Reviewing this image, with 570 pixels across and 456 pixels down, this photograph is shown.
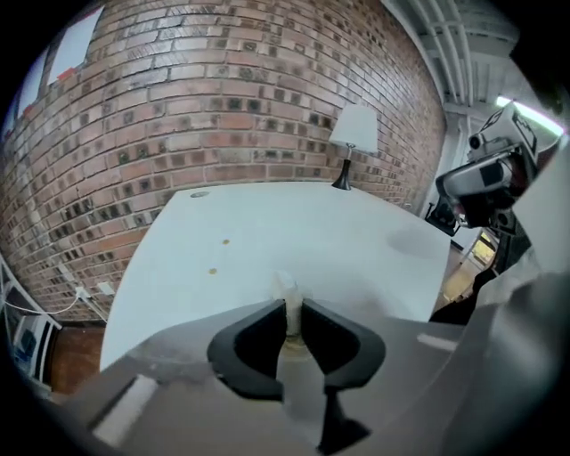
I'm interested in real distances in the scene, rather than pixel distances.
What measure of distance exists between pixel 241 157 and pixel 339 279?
50.2 cm

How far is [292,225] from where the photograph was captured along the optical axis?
0.251 meters

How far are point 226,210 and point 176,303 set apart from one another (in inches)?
8.56

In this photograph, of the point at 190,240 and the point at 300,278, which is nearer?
the point at 300,278

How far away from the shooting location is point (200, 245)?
178 mm

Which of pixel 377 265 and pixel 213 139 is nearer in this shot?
pixel 377 265

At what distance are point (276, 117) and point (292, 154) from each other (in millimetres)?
164

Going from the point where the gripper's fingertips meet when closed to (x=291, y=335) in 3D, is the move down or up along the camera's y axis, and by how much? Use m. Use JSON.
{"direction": "down", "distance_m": 0.037}

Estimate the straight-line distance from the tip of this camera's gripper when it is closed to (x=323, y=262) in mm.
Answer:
79

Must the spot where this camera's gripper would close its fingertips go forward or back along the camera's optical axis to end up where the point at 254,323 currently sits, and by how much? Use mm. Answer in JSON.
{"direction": "back", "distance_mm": 43}

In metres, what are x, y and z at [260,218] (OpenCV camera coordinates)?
(-0.057, -0.028, 0.263)

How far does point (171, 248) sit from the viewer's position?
16.3 cm

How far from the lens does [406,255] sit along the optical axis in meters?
0.204

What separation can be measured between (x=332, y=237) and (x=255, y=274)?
0.486 feet

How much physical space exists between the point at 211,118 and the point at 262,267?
0.502 m

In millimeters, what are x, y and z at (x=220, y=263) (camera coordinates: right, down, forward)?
(-86, 39, 156)

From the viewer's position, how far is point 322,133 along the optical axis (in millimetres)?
525

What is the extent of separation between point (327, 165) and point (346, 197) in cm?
26.8

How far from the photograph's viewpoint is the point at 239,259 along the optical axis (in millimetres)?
166

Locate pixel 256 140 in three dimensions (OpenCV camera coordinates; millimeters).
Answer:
(-121, -341, 433)

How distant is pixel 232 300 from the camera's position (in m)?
0.119

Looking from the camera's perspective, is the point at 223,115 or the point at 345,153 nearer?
the point at 223,115

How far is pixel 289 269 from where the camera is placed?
0.161 m

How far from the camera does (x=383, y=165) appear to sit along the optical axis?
839 mm

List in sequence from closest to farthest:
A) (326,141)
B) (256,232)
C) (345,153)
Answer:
(256,232)
(326,141)
(345,153)

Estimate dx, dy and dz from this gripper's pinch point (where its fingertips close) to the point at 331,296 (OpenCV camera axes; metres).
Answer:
(0.038, 0.015, 0.024)

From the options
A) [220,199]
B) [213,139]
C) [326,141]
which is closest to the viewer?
[220,199]
